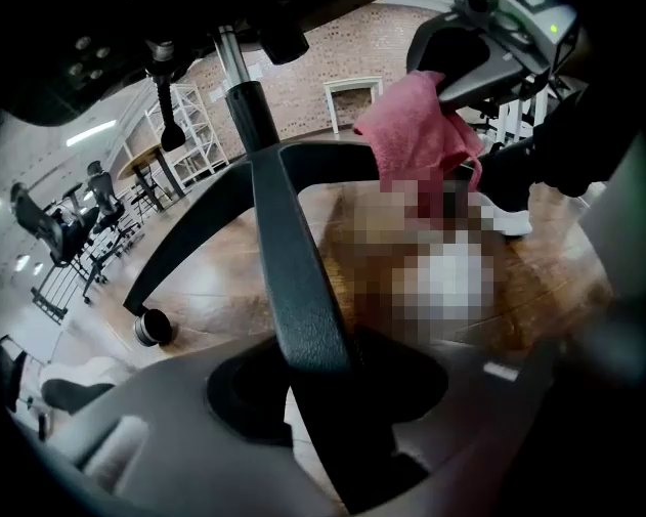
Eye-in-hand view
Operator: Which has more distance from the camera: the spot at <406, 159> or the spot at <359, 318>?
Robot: The spot at <359, 318>.
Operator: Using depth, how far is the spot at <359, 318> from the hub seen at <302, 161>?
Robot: About 21.3 cm.
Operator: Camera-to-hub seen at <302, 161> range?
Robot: About 18.0 cm.
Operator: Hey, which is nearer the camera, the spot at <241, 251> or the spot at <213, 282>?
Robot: The spot at <213, 282>.
